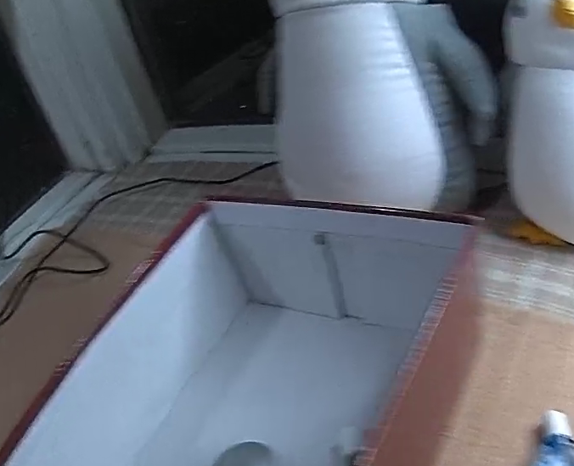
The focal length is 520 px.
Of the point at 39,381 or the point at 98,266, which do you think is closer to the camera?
the point at 39,381

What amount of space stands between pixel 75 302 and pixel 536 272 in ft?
1.421

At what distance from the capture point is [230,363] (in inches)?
14.68

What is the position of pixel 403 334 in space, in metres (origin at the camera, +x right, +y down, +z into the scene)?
(0.081, 0.070, 0.351)

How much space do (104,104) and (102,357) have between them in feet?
1.642

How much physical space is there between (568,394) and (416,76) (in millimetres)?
252

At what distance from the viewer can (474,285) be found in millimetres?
274

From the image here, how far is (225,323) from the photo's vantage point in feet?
1.309

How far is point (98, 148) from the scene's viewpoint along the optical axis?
0.728 meters

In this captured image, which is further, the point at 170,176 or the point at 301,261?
the point at 170,176

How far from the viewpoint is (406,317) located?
0.346 metres

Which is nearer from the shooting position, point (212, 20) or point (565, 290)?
point (565, 290)

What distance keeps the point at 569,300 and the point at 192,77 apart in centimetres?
54.3

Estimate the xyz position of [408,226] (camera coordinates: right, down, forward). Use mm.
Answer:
(69, -5, 294)

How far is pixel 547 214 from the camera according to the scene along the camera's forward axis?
36.5 cm

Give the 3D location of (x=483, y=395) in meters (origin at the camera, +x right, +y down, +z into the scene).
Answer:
(0.120, 0.097, 0.293)

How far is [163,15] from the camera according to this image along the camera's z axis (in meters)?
0.634

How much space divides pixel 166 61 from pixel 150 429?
517 millimetres

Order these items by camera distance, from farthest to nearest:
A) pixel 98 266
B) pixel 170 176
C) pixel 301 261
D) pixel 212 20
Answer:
1. pixel 170 176
2. pixel 212 20
3. pixel 98 266
4. pixel 301 261

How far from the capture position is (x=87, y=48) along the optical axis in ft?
2.145

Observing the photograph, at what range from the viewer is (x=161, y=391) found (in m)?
0.344

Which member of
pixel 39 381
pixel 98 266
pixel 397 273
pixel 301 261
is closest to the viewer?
pixel 397 273

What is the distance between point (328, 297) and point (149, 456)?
0.554 feet
